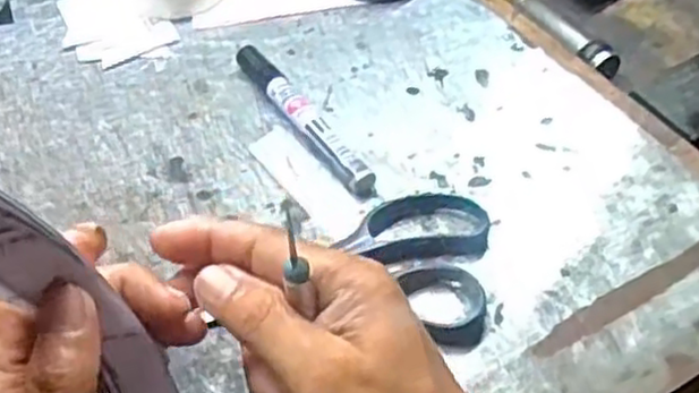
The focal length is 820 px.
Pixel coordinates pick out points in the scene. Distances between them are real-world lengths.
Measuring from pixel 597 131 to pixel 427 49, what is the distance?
0.403ft

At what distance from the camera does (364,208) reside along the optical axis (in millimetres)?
449

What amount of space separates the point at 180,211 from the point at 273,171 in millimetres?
57

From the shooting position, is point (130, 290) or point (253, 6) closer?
point (130, 290)

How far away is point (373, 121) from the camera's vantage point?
1.610 feet

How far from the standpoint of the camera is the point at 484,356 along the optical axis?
390 millimetres

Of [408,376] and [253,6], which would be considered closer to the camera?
[408,376]

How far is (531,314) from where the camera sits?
0.401 meters

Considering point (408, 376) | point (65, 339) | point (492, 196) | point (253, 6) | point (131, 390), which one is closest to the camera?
point (65, 339)

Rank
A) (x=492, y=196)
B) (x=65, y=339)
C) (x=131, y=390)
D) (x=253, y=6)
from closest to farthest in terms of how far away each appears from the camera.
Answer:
(x=65, y=339) < (x=131, y=390) < (x=492, y=196) < (x=253, y=6)

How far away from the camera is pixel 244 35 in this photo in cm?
54.2

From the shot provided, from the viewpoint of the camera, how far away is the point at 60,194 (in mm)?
458

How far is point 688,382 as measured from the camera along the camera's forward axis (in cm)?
37.6

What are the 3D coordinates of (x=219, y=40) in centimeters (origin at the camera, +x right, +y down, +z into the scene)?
(-8.6, -10.4, 53.7)

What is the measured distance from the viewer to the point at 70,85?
51.4 centimetres

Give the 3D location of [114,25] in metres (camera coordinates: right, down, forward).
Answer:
(-0.158, -0.115, 0.545)

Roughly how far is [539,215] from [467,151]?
0.059 meters

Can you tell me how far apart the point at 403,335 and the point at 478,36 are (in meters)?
0.296

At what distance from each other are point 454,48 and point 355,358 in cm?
30.0

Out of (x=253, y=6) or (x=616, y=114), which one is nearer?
(x=616, y=114)

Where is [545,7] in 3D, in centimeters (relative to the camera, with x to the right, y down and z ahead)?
(13.6, -13.1, 56.7)

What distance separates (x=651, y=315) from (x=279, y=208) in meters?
0.198

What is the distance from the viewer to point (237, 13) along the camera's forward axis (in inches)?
21.91
